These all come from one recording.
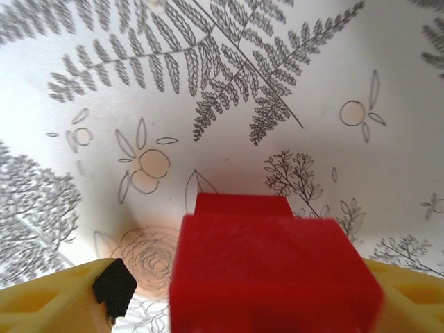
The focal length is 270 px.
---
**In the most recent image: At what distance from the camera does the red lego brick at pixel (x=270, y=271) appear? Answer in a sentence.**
Relative to the camera, the red lego brick at pixel (x=270, y=271) sits at a depth of 5.4 cm.

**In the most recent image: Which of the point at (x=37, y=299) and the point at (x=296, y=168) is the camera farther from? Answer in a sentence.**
Of the point at (x=37, y=299) and the point at (x=296, y=168), the more remote from the camera is the point at (x=296, y=168).

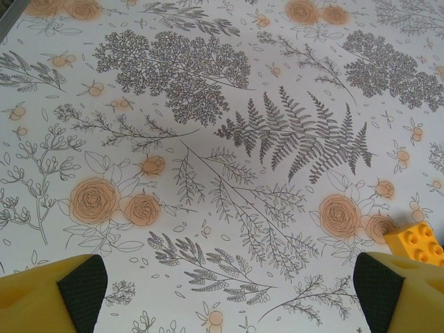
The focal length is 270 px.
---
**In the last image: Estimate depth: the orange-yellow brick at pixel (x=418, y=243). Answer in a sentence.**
Looking through the camera, the orange-yellow brick at pixel (x=418, y=243) is about 22.4 cm away.

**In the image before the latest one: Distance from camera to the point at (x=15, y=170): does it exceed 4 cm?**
yep

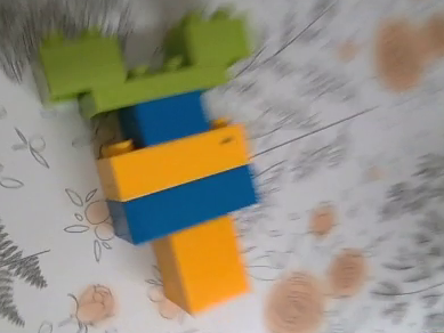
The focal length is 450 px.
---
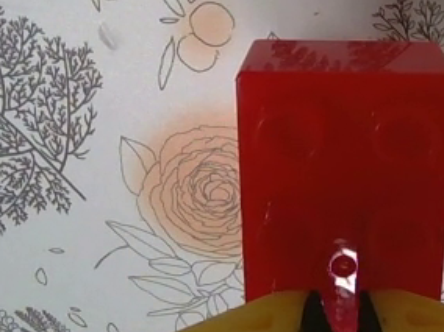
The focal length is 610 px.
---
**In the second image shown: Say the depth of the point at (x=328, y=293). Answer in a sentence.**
The depth of the point at (x=328, y=293) is 22.6 cm.

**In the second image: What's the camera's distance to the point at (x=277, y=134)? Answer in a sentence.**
The distance from the camera to the point at (x=277, y=134) is 26.4 cm.

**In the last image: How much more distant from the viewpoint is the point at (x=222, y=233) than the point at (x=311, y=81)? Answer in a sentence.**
Measured from the camera, the point at (x=222, y=233) sits behind the point at (x=311, y=81) by 7.8 cm.

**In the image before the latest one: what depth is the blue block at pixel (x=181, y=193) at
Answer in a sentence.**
The photo places the blue block at pixel (x=181, y=193) at a depth of 19.2 cm.

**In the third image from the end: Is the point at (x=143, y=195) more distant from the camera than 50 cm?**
nope

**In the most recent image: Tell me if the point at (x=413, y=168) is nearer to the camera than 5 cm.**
nope

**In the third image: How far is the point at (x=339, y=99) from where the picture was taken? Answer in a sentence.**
Looking through the camera, the point at (x=339, y=99) is about 27.5 cm away.

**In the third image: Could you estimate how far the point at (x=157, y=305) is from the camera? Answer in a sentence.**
The estimated depth of the point at (x=157, y=305) from the camera is 21.9 cm.

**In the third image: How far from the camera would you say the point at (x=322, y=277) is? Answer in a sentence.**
The distance between the lens and the point at (x=322, y=277) is 26.7 cm.

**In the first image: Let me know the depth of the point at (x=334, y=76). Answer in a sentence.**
The camera depth at the point at (x=334, y=76) is 8.2 cm.

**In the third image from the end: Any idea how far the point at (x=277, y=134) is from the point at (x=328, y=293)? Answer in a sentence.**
From the point at (x=277, y=134) to the point at (x=328, y=293) it is 14.7 cm.

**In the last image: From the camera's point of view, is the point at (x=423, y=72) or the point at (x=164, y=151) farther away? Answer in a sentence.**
When the point at (x=164, y=151) and the point at (x=423, y=72) are compared by camera distance, the farther is the point at (x=164, y=151).

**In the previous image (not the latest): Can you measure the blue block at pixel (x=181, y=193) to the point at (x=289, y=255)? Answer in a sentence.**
distance from the blue block at pixel (x=181, y=193) to the point at (x=289, y=255) is roughly 9.4 cm

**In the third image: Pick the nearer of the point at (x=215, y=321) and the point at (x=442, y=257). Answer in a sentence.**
Checking the point at (x=215, y=321) against the point at (x=442, y=257), the one with less depth is the point at (x=215, y=321).

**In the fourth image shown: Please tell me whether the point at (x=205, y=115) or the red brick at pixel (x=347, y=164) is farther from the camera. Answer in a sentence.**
Depth comparison of the point at (x=205, y=115) and the red brick at pixel (x=347, y=164): the farther is the point at (x=205, y=115).

